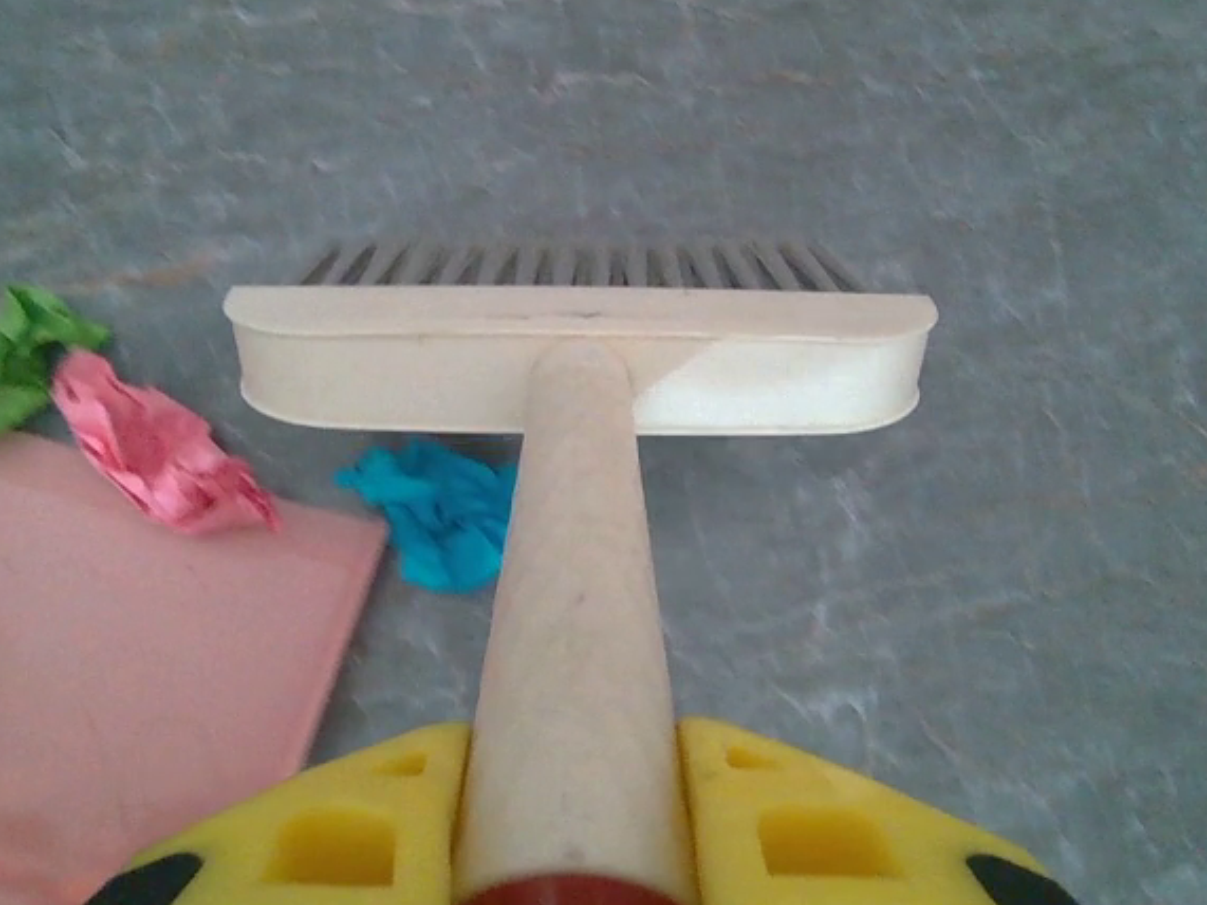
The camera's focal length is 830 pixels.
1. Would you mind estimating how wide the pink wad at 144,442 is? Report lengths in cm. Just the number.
3.1
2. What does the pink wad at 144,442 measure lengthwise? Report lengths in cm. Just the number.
7.3
